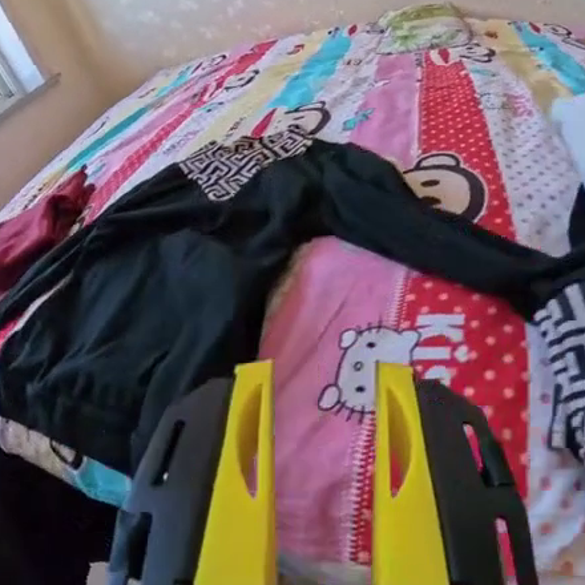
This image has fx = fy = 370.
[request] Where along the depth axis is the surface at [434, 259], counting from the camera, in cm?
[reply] About 29.0 cm
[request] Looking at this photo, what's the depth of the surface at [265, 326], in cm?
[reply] About 30.5 cm
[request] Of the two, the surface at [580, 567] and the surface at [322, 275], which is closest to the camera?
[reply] The surface at [580, 567]
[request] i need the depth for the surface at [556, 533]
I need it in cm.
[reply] About 14.1 cm
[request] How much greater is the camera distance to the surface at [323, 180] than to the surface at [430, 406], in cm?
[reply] About 31.7 cm
